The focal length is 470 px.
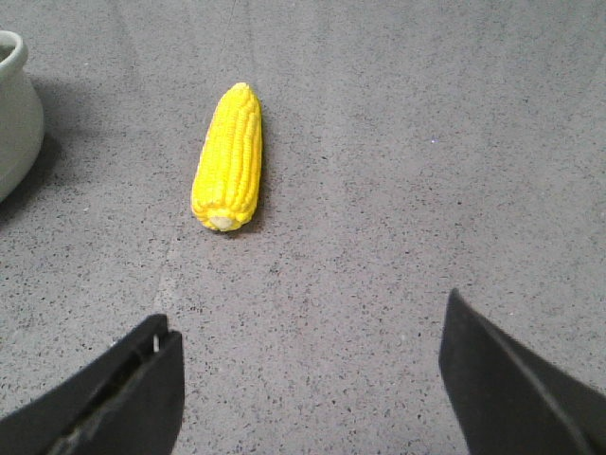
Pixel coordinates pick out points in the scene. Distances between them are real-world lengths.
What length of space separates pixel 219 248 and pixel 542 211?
10.56 inches

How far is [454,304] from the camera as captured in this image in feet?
0.360

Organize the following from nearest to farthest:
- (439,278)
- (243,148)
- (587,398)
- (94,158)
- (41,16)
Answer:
(587,398)
(439,278)
(243,148)
(94,158)
(41,16)

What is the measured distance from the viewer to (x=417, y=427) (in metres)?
0.280

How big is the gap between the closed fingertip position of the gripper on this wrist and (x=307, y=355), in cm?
20.3

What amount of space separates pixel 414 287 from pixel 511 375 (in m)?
0.268

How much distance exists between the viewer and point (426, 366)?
0.305 m

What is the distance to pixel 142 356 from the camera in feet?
0.304

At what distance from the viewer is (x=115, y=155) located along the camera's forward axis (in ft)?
1.465

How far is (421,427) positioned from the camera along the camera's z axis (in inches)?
11.01

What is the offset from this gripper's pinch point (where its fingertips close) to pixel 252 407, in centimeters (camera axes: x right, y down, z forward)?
(-3.2, 8.6, 17.3)

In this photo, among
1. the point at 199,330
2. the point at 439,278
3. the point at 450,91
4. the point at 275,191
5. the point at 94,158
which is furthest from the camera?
the point at 450,91

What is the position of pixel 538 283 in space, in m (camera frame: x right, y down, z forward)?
(0.175, 0.049, 0.345)

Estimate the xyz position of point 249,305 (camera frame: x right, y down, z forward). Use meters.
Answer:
(-0.036, 0.064, 0.336)

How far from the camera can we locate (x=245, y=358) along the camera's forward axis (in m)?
0.310

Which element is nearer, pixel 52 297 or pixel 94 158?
pixel 52 297

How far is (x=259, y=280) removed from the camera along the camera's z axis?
0.351m

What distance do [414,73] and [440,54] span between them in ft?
0.177

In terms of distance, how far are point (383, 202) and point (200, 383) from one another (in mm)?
207

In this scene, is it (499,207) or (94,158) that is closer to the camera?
(499,207)

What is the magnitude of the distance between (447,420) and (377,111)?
30.9 centimetres

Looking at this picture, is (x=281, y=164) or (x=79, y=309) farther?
(x=281, y=164)

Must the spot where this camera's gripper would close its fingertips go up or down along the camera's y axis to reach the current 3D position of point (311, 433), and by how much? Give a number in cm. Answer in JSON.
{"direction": "down", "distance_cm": 9.7}

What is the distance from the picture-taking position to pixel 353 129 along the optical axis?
46.8 centimetres

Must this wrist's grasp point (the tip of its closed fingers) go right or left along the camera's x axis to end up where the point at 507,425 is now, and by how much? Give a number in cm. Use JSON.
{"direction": "right", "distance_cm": 3.4}

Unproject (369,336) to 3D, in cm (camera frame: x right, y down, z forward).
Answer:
(4.8, 8.2, 31.9)

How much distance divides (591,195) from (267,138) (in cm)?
29.3
